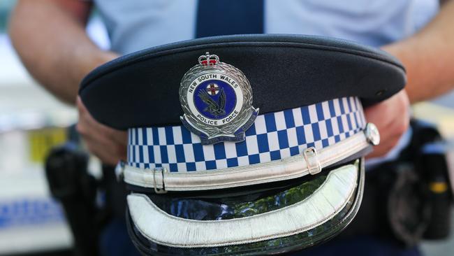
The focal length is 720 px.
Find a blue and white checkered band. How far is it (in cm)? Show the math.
Location: (257, 139)
Edge pixels: (129, 158), (364, 120)
Span in pixels = sqrt((364 - 129)^2 + (158 - 120)^2) = 238 px
Physical span ≈ 18.3 cm
Distance from the camera = focal length * physical span / span in pixels = 720 * 18.3 / 238 = 55.4 cm
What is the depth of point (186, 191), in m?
0.554
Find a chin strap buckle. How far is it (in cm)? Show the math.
Location: (312, 160)
Edge pixels: (308, 147), (316, 173)
Span in pixels = sqrt((316 - 308)^2 + (173 - 147)^2) = 27 px
Physical span ≈ 2.0 cm
Distance from the camera = focal length * physical span / span in pixels = 720 * 2.0 / 27 = 53.3 cm
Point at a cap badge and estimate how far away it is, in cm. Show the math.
Location: (216, 101)
Edge pixels: (200, 56), (230, 140)
Span in pixels = sqrt((230 - 200)^2 + (140 - 56)^2) = 89 px
Physical span ≈ 6.6 cm
Distance from the camera = focal length * physical span / span in pixels = 720 * 6.6 / 89 = 53.4 cm
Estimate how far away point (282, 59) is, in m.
0.540
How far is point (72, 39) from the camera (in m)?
0.734
